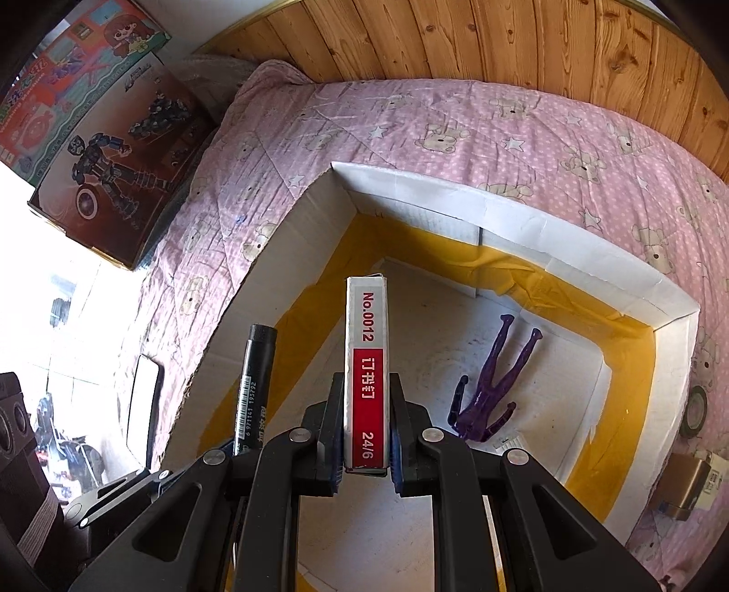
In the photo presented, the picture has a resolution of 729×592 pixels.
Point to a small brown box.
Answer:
[684,482]

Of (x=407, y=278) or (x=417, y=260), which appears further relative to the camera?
(x=407, y=278)

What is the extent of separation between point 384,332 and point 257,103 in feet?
1.92

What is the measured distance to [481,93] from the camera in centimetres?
29.7

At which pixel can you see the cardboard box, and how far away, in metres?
[455, 210], 0.129 metres

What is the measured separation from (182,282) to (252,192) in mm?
170

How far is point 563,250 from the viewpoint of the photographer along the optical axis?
10.1 cm

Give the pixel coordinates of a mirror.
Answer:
(143, 405)

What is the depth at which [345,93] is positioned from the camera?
1.294 feet

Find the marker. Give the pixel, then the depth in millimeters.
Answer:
[255,387], 114 millimeters

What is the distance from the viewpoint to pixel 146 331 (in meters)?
0.36

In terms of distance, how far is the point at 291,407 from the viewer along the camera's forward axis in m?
0.23

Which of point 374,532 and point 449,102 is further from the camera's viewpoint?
point 449,102

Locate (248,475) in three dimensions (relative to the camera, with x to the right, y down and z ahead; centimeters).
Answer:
(-3.3, 4.7, 6.4)

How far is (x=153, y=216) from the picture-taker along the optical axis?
0.48 metres

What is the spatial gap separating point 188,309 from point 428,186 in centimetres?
34.8

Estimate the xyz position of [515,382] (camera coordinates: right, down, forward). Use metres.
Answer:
(0.113, 0.055, 0.182)

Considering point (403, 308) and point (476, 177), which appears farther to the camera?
point (476, 177)

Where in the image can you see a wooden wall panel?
(501, 41)

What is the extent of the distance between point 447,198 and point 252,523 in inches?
5.66

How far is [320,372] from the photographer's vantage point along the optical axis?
237 millimetres

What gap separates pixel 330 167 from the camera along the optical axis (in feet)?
0.49
